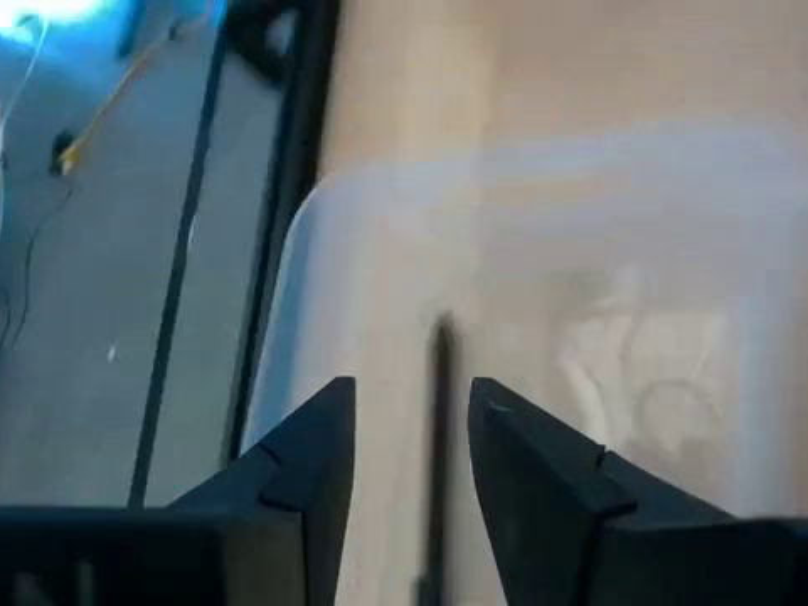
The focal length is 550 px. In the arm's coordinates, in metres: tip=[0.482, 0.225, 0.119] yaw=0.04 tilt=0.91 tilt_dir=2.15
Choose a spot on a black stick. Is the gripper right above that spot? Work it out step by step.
Black stick: at (440, 404)
Where the gripper would land: (568, 461)
Offset right in the image ≈ -0.049 m
Offset up in the image ≈ 0.027 m
Image right, in the arm's axes = (cos(yaw), sin(yaw)) = (cos(0.04), sin(0.04)) = (0.999, 0.040)
Image up, in the arm's axes = (-sin(yaw), cos(yaw)) = (-0.040, 0.999)
Move = offset right × image right + offset up × image up = -0.049 × (0.999, 0.040) + 0.027 × (-0.040, 0.999) = (-0.050, 0.025) m
Target = tip + move = (0.482, 0.225) + (-0.050, 0.025) = (0.432, 0.250) m
Distance to move = √((-0.050)² + 0.025²) = 0.056 m
Lined up (within 0.02 m)? 0.056 ≥ 0.02, so no
